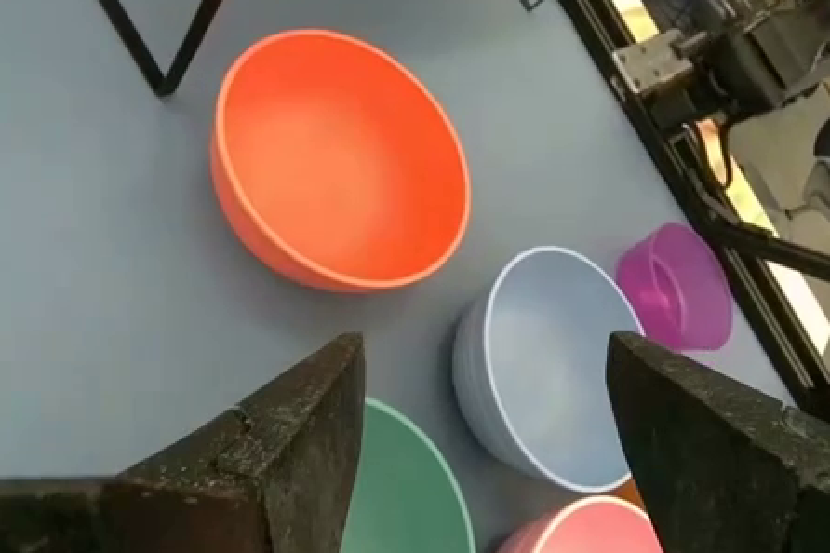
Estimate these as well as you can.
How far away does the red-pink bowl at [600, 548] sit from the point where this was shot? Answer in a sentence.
It's 14.6 inches away.
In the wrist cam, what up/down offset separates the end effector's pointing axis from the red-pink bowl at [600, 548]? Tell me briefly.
Roughly 9.5 inches down.
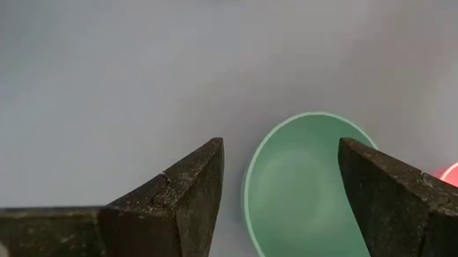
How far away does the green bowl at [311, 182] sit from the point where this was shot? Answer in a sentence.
It's 12.2 inches away.
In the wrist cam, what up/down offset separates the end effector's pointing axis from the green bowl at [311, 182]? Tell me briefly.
Roughly 5.2 inches down.
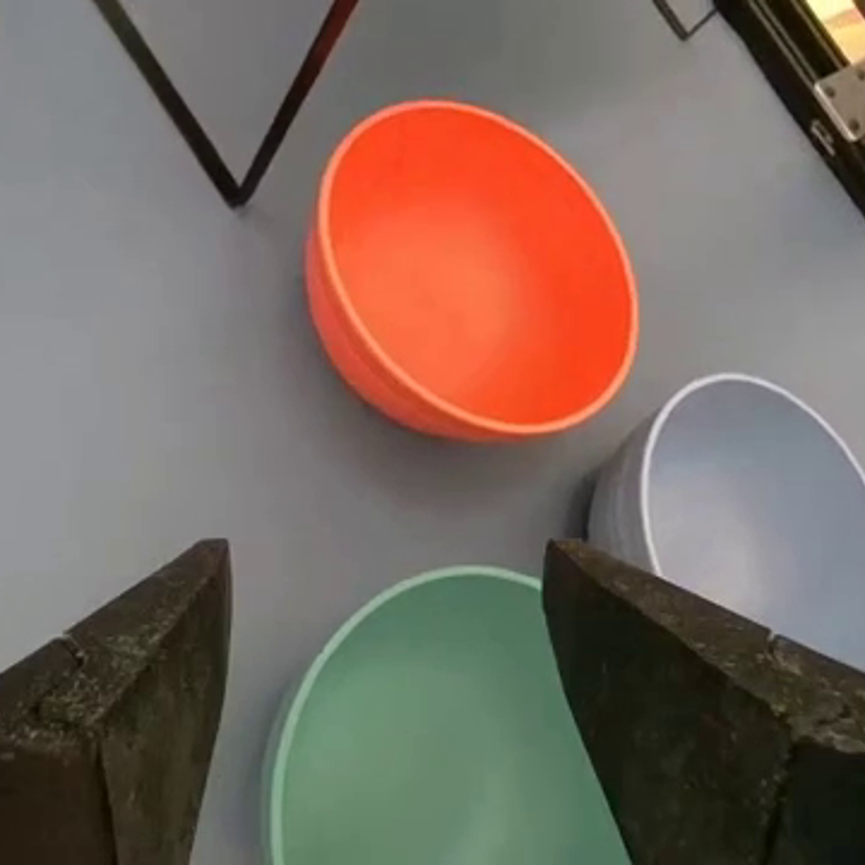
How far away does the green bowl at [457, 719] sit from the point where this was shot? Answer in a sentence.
It's 12.1 inches away.
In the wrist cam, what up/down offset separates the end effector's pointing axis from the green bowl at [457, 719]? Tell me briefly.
Roughly 6.1 inches down.
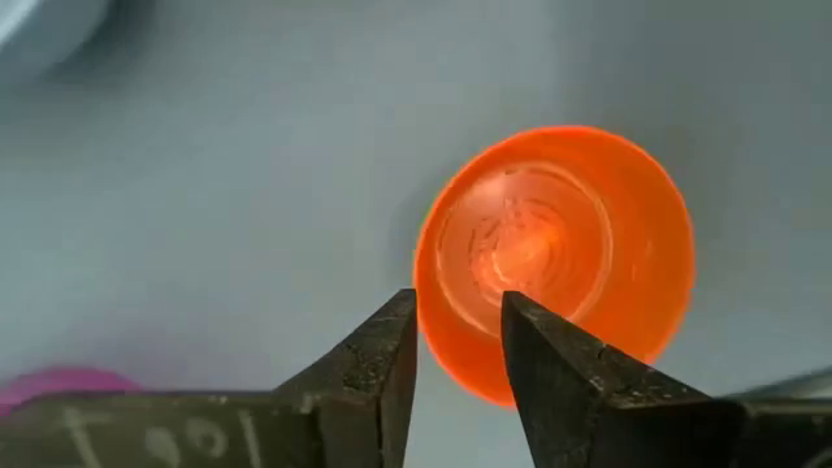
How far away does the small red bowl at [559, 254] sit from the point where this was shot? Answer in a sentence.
It's 7.5 inches away.
